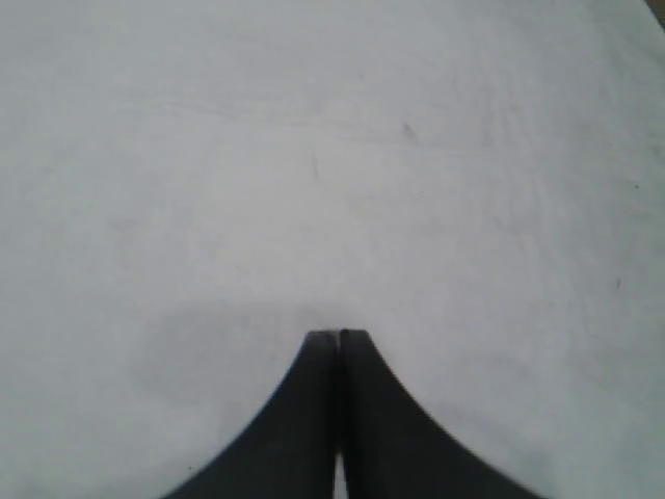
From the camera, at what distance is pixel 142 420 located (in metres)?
0.161

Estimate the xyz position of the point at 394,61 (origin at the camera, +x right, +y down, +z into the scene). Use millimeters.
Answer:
(35, -96, 298)

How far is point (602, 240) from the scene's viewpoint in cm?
24.5

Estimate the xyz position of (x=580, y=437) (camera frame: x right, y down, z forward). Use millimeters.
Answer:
(88, 75, 186)

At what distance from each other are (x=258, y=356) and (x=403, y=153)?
4.99 inches

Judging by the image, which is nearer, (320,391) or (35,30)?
(320,391)

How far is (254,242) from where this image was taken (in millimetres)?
208

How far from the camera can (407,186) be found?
0.794 feet

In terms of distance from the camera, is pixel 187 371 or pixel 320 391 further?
pixel 187 371

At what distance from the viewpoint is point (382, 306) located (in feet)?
0.661

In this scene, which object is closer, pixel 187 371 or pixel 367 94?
pixel 187 371

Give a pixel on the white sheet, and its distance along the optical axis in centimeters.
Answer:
[313, 156], 24.2 centimeters

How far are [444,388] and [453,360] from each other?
0.012 m

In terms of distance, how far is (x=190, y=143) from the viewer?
232mm

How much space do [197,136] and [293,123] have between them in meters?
0.047

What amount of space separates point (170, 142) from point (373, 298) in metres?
0.114

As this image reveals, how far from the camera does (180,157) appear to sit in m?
0.227

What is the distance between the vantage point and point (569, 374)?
0.199 metres
